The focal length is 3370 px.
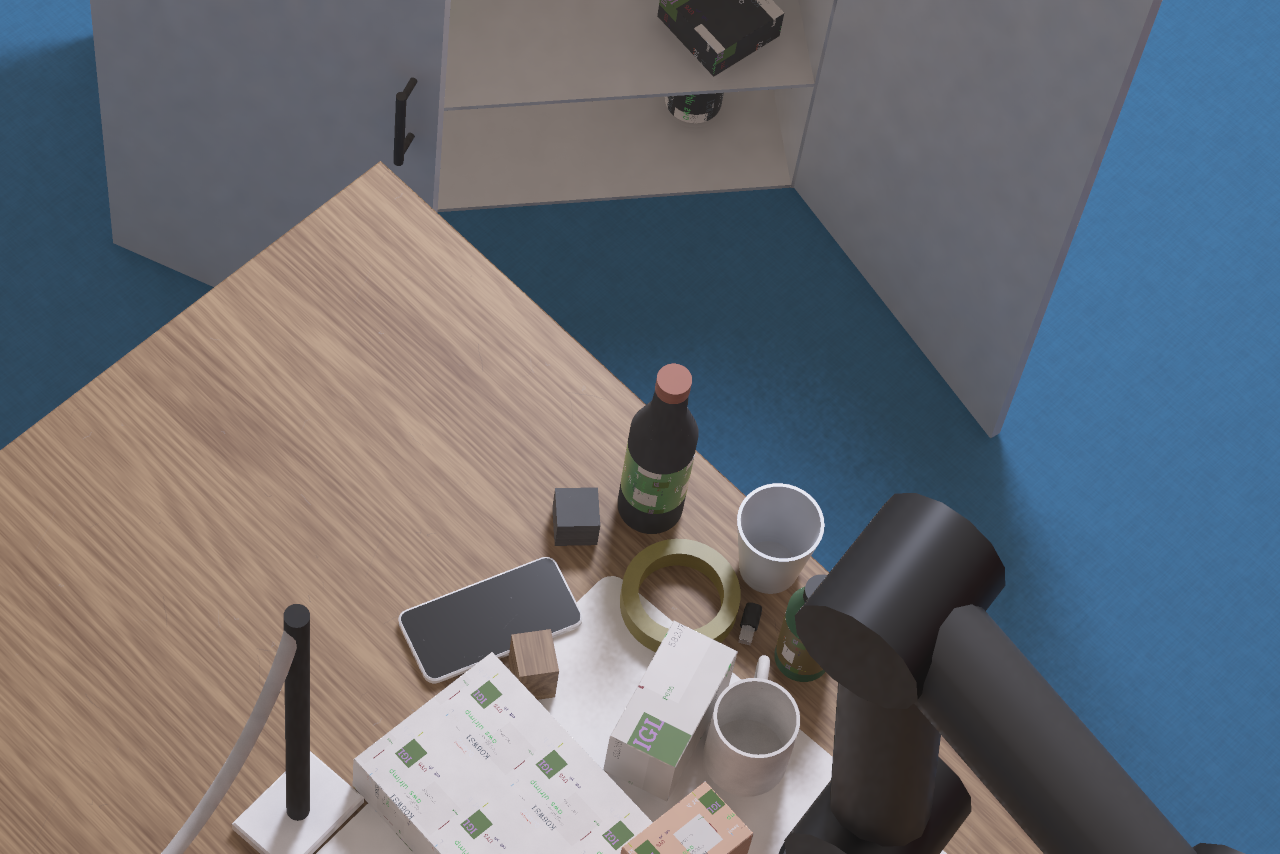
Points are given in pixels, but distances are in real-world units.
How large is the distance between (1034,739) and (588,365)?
2.818ft

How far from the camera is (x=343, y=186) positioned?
365.5cm

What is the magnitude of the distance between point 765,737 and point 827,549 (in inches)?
37.56

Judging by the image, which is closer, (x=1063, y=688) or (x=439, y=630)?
(x=439, y=630)

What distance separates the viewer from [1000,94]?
139.67 inches

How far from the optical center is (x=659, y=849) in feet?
8.922

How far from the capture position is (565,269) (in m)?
4.029

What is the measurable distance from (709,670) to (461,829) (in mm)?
255

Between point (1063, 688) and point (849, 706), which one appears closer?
point (849, 706)

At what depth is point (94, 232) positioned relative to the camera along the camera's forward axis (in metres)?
3.997

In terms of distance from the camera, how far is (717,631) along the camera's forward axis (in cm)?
296.2

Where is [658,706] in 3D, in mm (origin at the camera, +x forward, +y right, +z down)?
(2867, 16, 238)

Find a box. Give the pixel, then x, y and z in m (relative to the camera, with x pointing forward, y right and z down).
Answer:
(669, 711), at (2.865, 0.025, 0.242)

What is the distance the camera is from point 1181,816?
375.5 cm

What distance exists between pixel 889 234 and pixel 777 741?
1133 mm

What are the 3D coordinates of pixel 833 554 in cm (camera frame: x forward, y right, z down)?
(387.5, 22.3, 14.7)

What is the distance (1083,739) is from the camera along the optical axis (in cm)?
237.8

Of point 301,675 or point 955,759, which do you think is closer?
point 301,675
